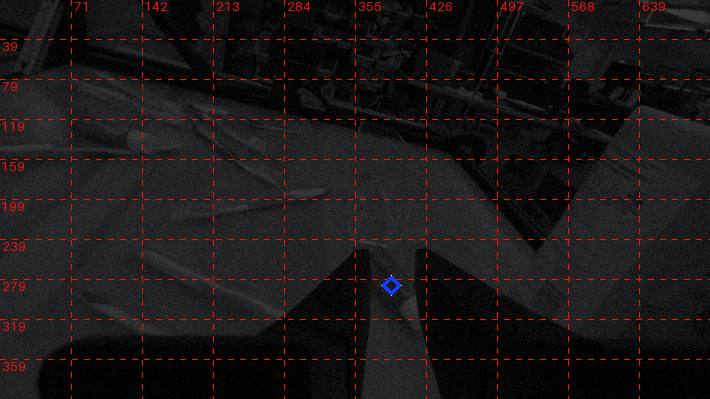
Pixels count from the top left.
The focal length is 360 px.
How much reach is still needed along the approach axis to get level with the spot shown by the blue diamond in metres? 0.173m
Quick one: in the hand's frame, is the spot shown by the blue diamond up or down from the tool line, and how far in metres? 0.124m down
